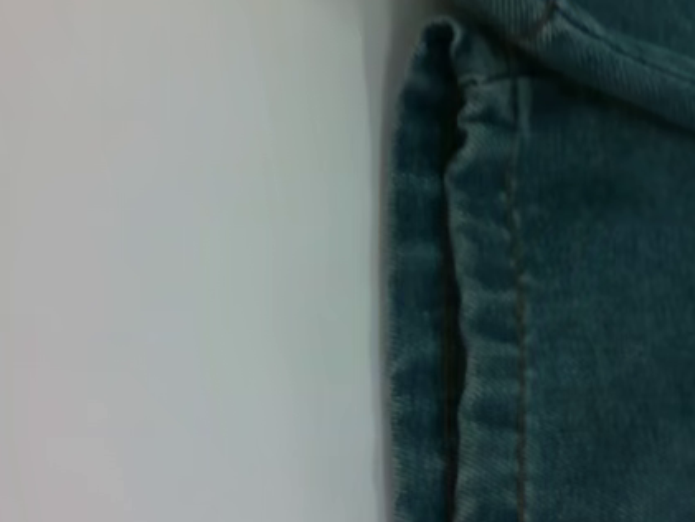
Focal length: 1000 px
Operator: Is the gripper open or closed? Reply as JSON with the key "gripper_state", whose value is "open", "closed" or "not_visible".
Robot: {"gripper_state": "not_visible"}
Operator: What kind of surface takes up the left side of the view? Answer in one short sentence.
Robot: It is a plain, smooth, whitish surface.
Operator: Check whether the distance from the camera to the stitched hem @ (487,405) is below 10 centimeters. Return JSON.
Robot: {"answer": false}
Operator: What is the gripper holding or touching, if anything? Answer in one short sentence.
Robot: No gripper is visible in the photo, so nothing can be seen being held or touched by one.
